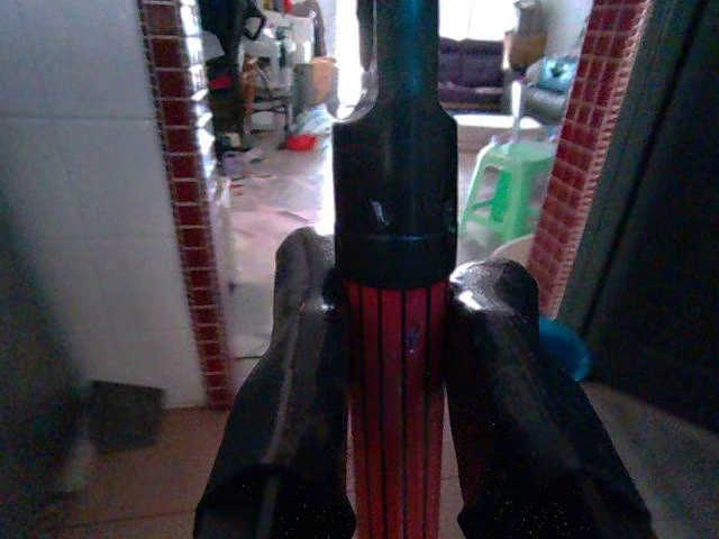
does the camera sit more than 20 in from pixel (552, 298)
(yes/no) yes
Distance of pixel (685, 116) from the lens (inches)? roughly 36.4 in
Pixel (358, 275): less than 4 in from camera? (yes/no) yes
How far does pixel (685, 116) sit from the red dustpan handle @ (397, 427) (inches)? roughly 43.4 in
